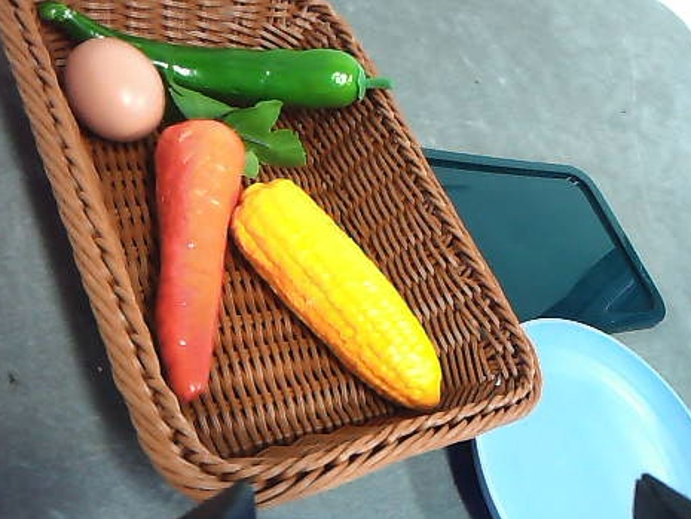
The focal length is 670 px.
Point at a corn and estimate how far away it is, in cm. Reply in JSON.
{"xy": [318, 269], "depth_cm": 31.7}
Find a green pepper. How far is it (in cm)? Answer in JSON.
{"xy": [318, 76], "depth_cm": 37.8}
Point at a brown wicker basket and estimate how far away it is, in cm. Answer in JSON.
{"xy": [284, 421], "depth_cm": 31.1}
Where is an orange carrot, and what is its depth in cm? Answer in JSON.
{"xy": [199, 153], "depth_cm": 31.5}
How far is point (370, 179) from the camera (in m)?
0.40
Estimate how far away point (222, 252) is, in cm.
30.9
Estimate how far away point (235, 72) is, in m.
0.37
